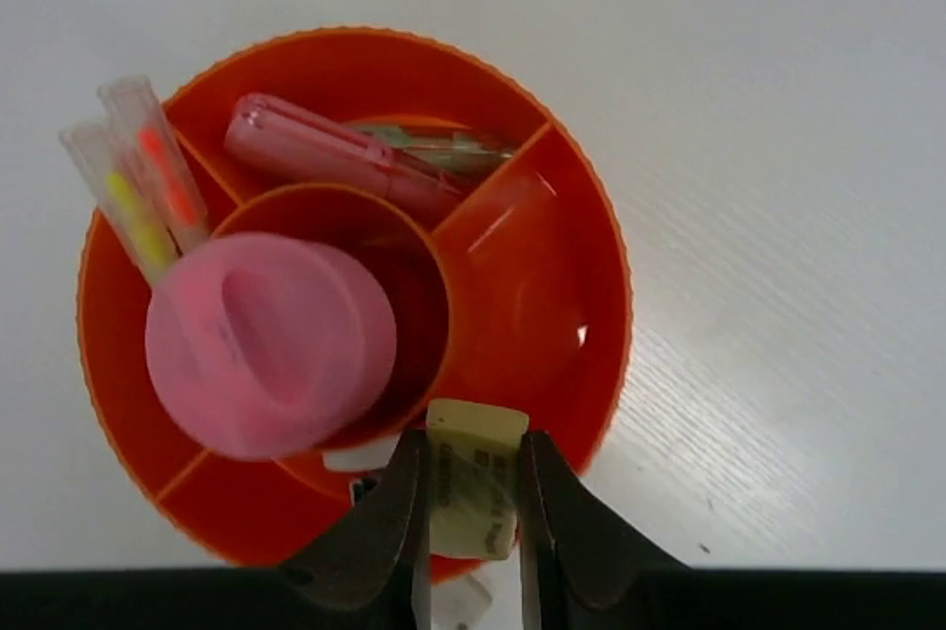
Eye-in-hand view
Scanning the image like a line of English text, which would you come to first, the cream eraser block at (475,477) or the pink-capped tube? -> the pink-capped tube
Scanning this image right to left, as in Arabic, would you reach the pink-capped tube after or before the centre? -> after
